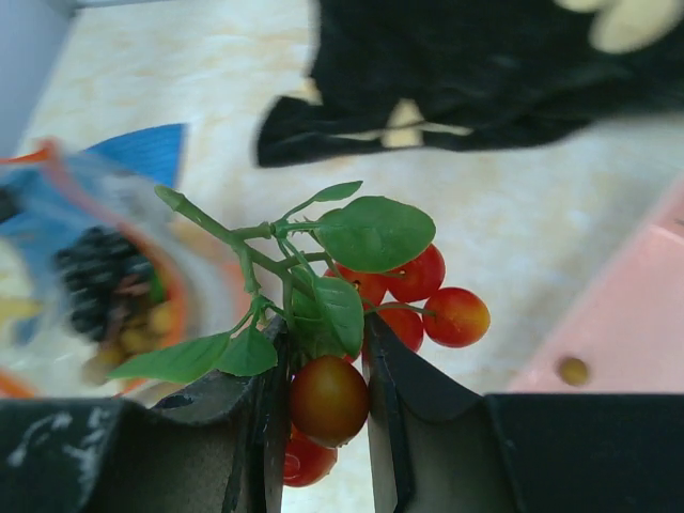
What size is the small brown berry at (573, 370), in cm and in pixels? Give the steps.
Actual size ≈ 2.2 cm
Edges: (569, 384), (578, 358)
Apparent size = sqrt((578 - 569)^2 + (384 - 358)^2) = 28 px
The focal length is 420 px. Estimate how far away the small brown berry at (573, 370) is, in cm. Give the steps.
Distance = focal length * actual size / apparent size = 420 * 2.2 / 28 = 33.0 cm
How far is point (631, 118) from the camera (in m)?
0.37
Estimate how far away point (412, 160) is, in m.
0.43
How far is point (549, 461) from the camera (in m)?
0.03
